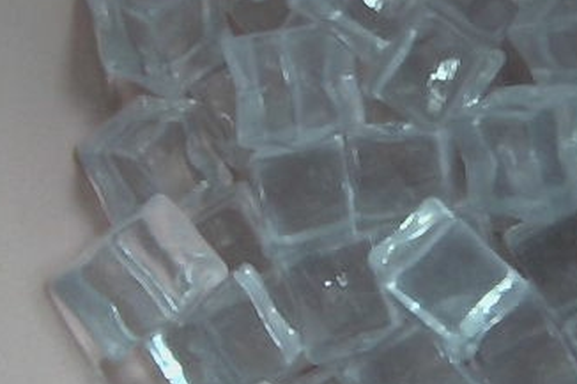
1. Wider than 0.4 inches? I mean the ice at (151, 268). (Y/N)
Y
